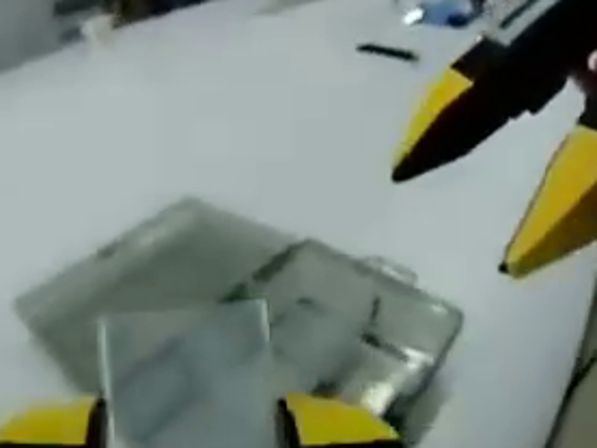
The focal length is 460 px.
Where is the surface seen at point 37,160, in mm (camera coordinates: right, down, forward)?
(-321, -79, 499)

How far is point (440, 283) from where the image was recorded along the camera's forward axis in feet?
1.053

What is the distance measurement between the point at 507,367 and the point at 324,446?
0.220 meters

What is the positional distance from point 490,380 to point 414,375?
7.9 cm

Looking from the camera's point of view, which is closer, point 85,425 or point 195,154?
point 85,425

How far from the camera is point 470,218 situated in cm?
38.0

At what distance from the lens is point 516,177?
0.428m

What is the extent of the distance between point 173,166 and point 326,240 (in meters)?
0.200

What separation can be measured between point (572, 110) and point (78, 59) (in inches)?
38.83

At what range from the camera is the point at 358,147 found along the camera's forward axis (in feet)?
1.584

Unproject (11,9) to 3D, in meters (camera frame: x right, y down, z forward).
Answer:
(-0.730, -0.579, 0.941)

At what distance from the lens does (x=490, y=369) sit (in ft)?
0.851

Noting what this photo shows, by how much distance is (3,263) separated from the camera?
13.45 inches

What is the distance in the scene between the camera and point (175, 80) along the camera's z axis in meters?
0.697

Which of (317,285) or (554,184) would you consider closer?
(554,184)

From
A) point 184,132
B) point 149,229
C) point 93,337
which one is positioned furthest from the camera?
point 184,132

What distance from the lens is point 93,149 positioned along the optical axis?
1.677 feet
